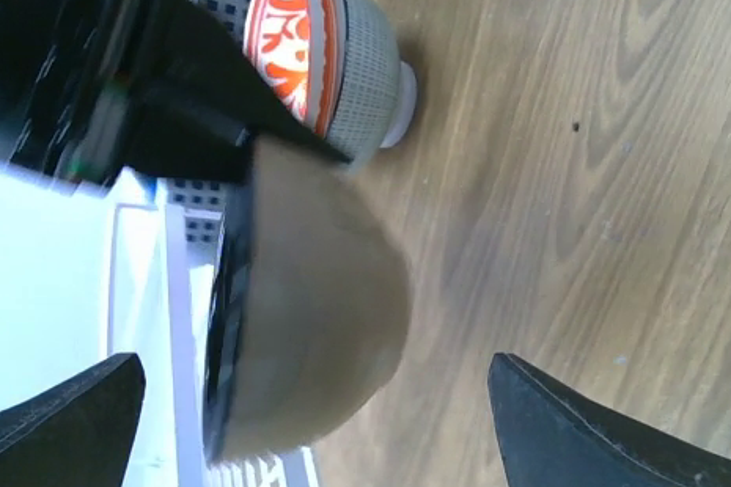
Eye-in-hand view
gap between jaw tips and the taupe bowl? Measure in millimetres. 22 mm
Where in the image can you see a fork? Not found
